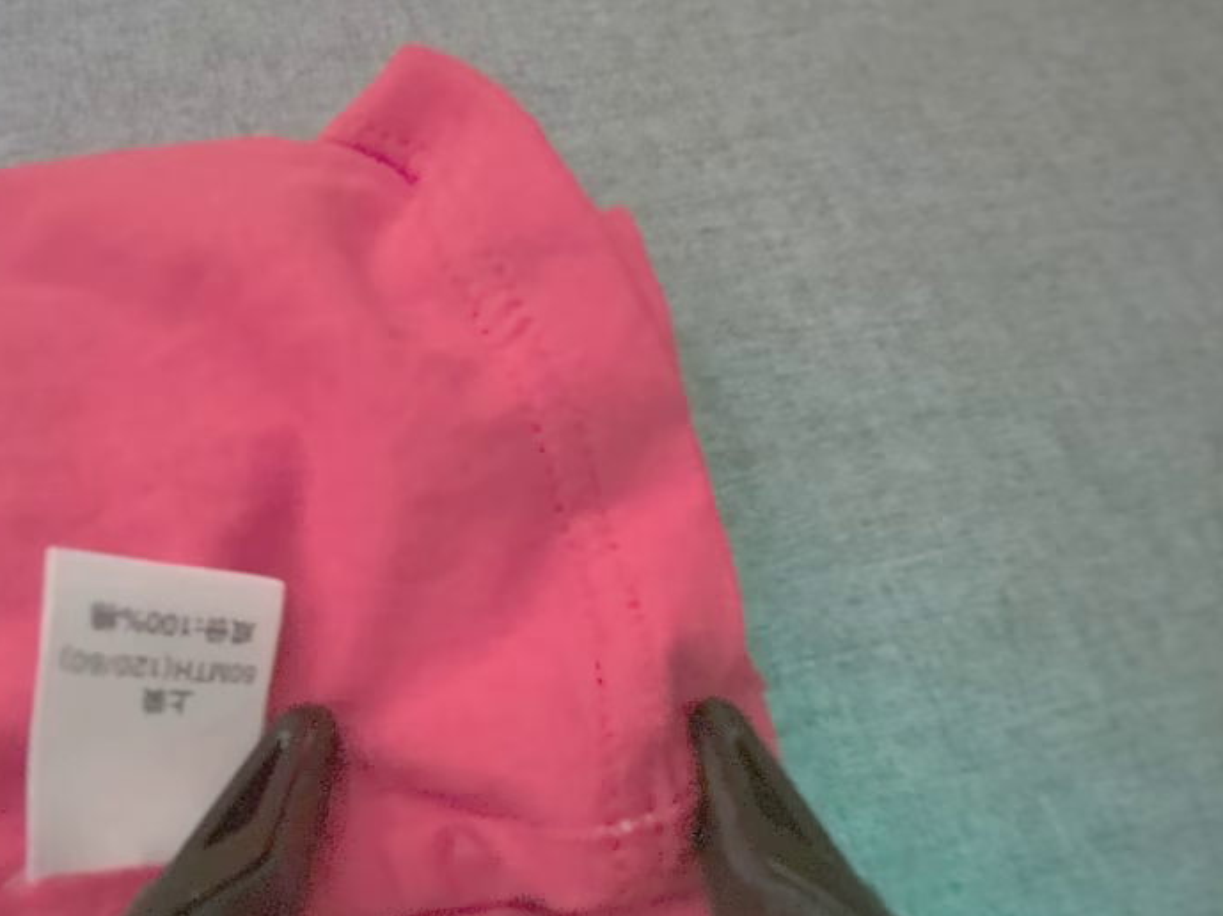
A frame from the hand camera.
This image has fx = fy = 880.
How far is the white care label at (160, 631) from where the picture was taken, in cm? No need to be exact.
9 centimeters.
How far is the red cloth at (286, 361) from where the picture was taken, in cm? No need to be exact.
11 centimeters.
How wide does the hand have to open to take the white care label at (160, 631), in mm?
23 millimeters.
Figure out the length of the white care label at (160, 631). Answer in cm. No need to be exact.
3 centimeters.
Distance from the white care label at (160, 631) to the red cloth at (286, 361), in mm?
36 millimeters.
